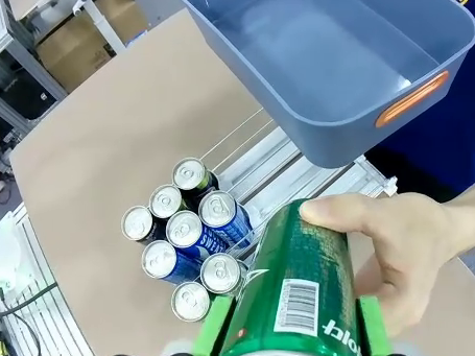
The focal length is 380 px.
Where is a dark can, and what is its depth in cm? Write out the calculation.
Position in the image: (220, 212)
Edge pixels: (215, 232), (241, 206)
Apparent size = √((241 - 215)² + (232 - 206)²) = 37 px
Physical size ≈ 5.0 cm
Depth = focal length · physical size / apparent size = 380 · 5.0 / 37 = 51.4 cm
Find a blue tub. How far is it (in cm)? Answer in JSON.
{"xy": [343, 43], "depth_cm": 39.4}
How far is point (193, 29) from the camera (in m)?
0.795
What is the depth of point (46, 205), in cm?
69.7
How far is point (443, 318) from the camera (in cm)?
54.9
